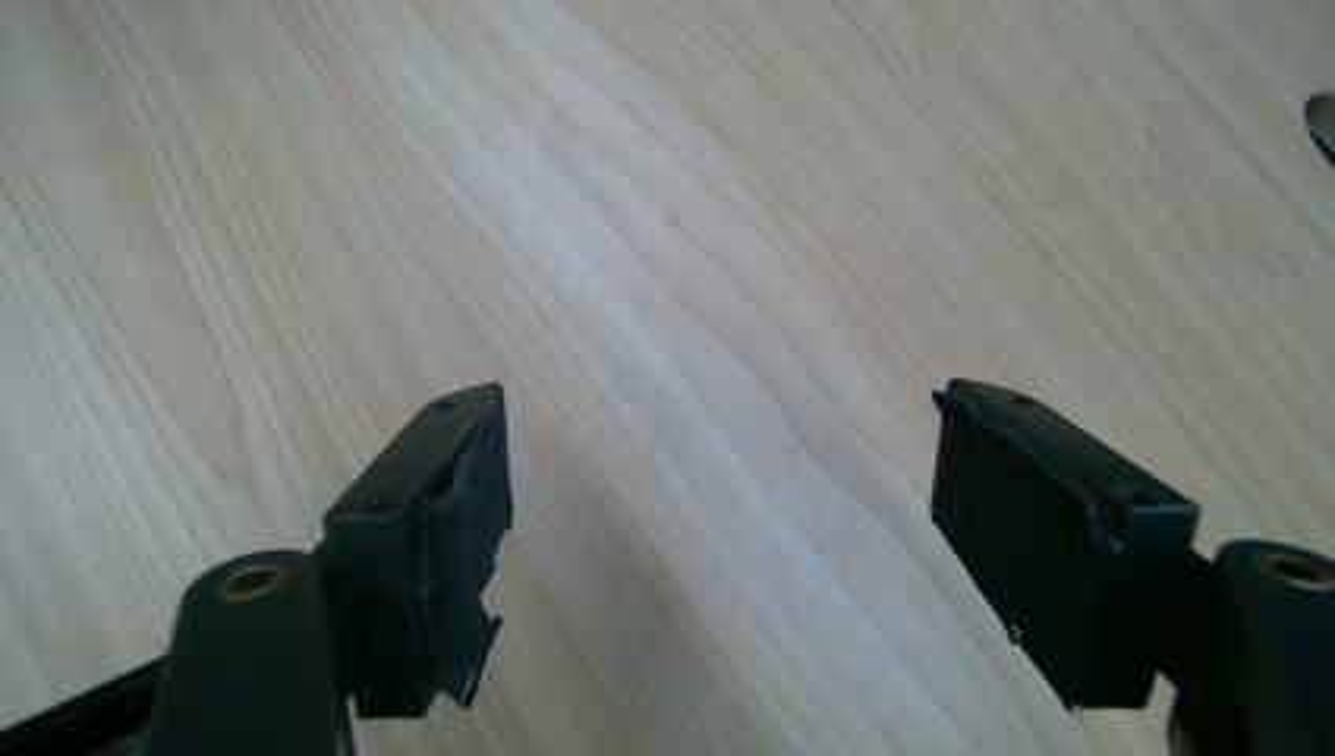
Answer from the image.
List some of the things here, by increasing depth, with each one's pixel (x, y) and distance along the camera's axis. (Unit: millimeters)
- dark metal object: [269, 650], 67 mm
- dark metal object: [1084, 559], 84 mm

